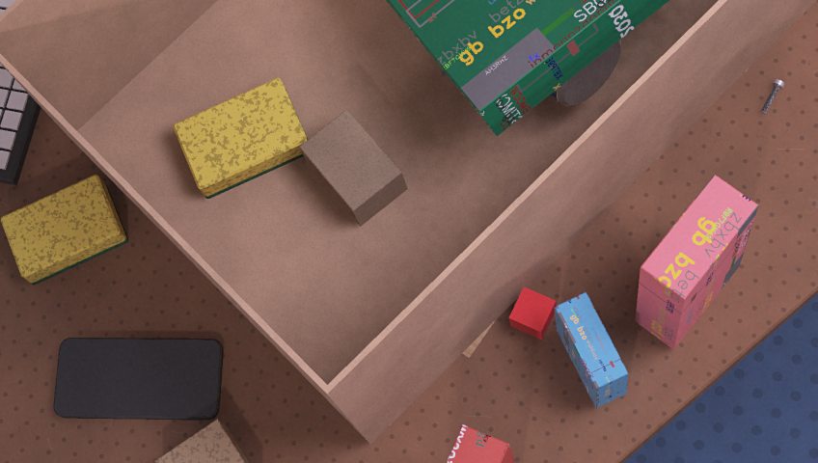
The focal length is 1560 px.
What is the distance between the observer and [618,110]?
1134 mm

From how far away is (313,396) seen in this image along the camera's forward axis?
51.85 inches

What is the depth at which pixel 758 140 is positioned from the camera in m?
1.337

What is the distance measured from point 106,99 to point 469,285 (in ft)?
1.412

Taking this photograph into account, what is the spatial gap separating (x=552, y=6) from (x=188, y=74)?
0.370 metres

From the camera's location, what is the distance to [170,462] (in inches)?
50.57

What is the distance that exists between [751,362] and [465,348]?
82.9cm

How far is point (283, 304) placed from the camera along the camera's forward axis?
134.1cm

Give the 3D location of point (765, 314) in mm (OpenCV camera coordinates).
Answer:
(296, 69, 1293)

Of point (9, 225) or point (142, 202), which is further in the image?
point (9, 225)

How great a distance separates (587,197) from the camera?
4.109ft

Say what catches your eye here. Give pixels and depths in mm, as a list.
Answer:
- block (532, 313): 1286 mm
- phone (139, 378): 1331 mm

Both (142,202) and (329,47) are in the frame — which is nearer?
(142,202)

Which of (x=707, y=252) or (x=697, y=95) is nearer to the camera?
(x=707, y=252)

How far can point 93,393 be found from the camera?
4.369ft

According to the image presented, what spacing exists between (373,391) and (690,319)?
266mm

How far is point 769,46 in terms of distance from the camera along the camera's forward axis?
135.7 centimetres

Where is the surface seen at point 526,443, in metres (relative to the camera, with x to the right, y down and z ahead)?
(0.097, 0.175, 1.285)
